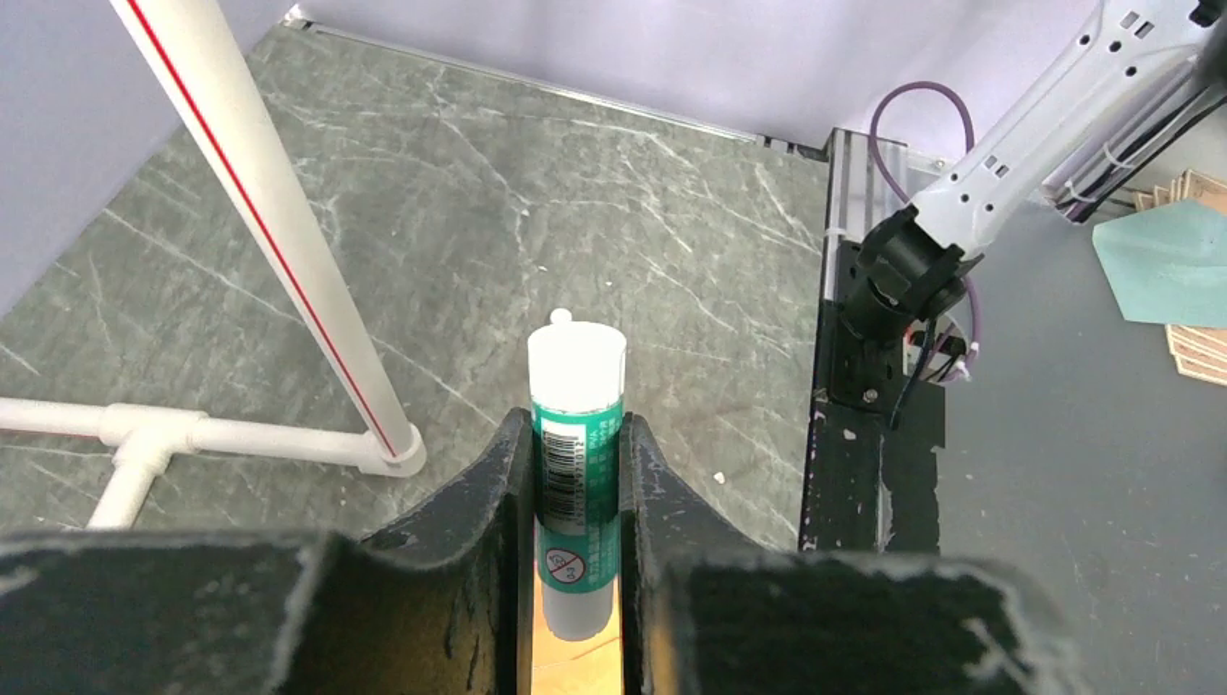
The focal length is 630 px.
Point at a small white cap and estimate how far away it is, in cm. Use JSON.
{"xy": [576, 348], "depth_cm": 12.0}
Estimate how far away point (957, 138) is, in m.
0.754
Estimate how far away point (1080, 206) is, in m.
0.739
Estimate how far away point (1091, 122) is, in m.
0.403
